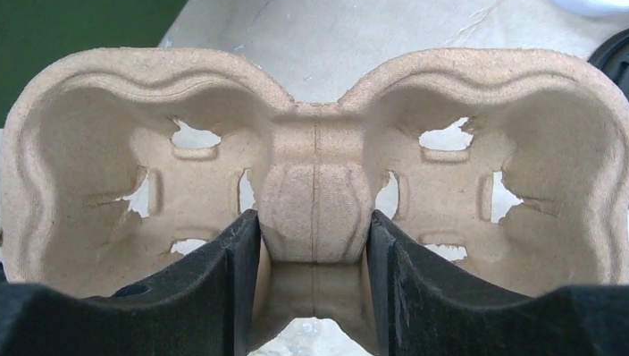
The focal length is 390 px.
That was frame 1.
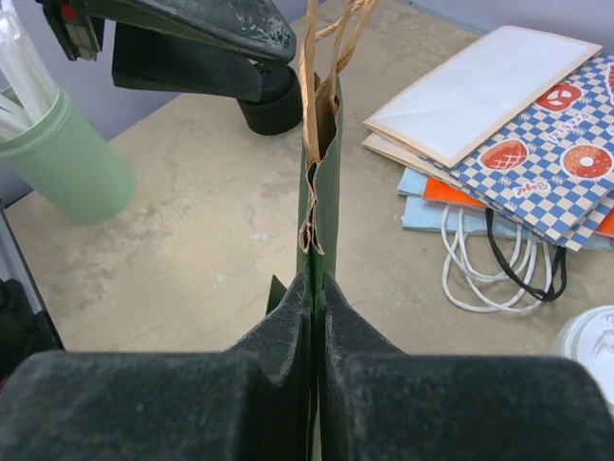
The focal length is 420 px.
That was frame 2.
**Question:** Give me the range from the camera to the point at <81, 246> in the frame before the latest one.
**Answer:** 5.8 inches

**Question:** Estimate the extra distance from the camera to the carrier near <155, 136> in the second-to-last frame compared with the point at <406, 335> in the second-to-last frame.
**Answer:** 3.1 inches

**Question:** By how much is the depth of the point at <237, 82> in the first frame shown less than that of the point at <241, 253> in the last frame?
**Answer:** 14.7 inches

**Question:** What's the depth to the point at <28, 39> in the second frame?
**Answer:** 17.4 inches

